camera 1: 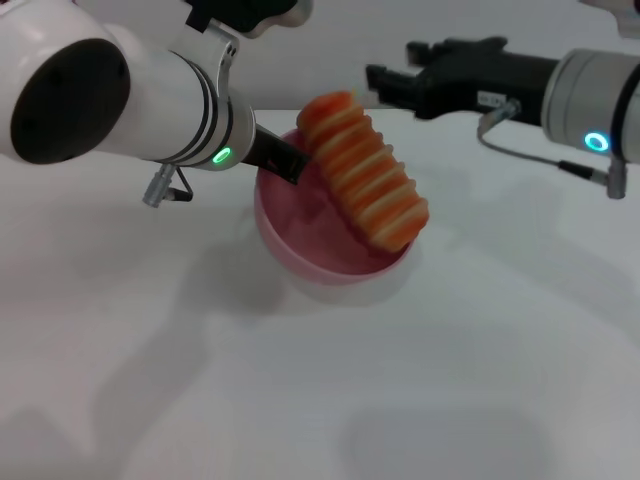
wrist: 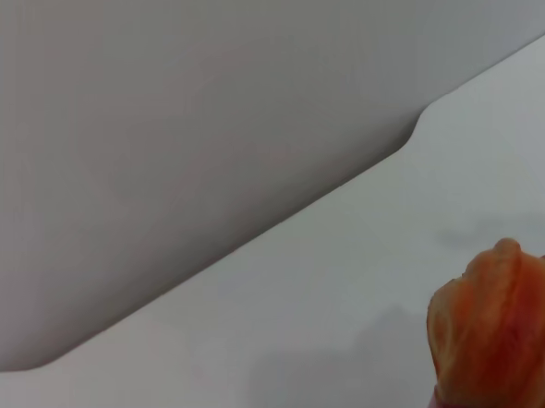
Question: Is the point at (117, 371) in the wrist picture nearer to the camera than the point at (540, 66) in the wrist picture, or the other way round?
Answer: the point at (117, 371) in the wrist picture

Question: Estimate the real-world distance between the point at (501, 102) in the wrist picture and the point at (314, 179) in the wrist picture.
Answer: approximately 17 centimetres

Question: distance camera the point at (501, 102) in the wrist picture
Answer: approximately 48 centimetres

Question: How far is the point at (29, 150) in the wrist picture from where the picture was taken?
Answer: approximately 30 centimetres

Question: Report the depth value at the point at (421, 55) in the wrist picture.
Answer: approximately 44 centimetres

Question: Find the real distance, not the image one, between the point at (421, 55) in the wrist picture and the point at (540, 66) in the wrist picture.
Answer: approximately 13 centimetres

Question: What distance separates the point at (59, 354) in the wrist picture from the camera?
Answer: approximately 42 centimetres

